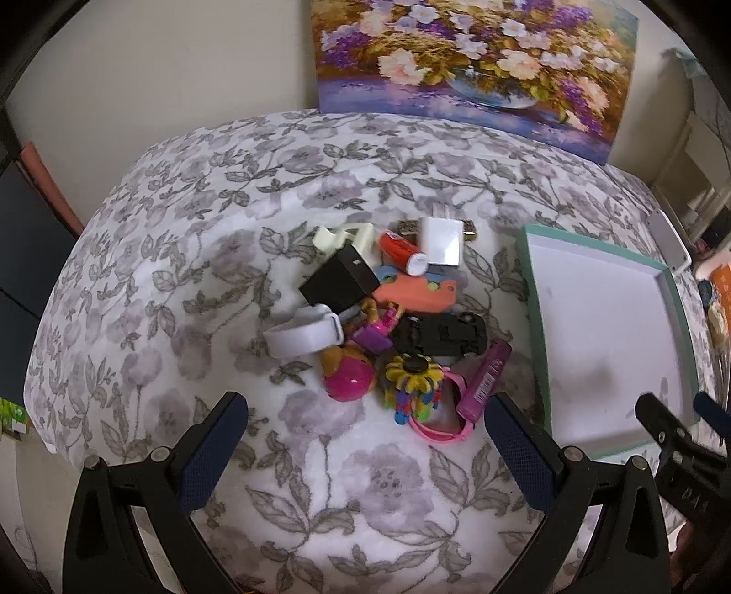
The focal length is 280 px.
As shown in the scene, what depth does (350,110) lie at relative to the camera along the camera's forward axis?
1.370 ft

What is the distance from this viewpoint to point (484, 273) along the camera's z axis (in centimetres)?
25.9

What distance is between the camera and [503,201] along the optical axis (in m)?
0.30

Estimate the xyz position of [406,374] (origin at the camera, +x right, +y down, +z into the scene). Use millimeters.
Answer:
(27, 39, 176)

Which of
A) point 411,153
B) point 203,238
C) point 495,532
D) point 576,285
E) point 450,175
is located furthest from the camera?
point 411,153

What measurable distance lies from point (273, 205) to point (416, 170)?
182mm

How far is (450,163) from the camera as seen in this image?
32.0cm

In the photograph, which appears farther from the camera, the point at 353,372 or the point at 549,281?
the point at 549,281

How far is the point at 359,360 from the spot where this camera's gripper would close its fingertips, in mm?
62

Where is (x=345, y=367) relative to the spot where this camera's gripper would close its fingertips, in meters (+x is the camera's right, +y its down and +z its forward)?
(-0.013, 0.002, 0.058)

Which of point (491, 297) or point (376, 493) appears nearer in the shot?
point (376, 493)

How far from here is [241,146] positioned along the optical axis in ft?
1.29

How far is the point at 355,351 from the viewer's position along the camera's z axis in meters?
0.20

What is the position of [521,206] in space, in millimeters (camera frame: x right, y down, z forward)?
(196, -135, 294)

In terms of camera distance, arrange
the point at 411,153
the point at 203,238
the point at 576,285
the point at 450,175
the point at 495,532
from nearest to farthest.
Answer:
the point at 495,532 → the point at 576,285 → the point at 203,238 → the point at 450,175 → the point at 411,153

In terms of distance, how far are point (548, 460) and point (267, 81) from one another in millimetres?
674

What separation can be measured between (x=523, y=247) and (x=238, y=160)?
42.9 centimetres

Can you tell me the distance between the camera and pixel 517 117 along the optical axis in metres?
0.36

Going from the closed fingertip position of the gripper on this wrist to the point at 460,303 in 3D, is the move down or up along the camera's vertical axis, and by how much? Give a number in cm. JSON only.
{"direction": "up", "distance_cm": 4.4}

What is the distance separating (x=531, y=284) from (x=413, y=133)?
1.018 ft

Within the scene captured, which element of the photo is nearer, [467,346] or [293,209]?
[467,346]

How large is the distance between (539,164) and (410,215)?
0.886 feet

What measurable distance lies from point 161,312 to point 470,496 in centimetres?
34.9

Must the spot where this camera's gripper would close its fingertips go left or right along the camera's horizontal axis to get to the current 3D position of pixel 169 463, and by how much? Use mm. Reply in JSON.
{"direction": "left", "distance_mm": 56}

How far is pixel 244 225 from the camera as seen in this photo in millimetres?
298

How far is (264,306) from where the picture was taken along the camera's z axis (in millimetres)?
252

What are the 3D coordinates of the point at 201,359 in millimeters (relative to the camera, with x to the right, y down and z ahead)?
(-154, 42, 231)
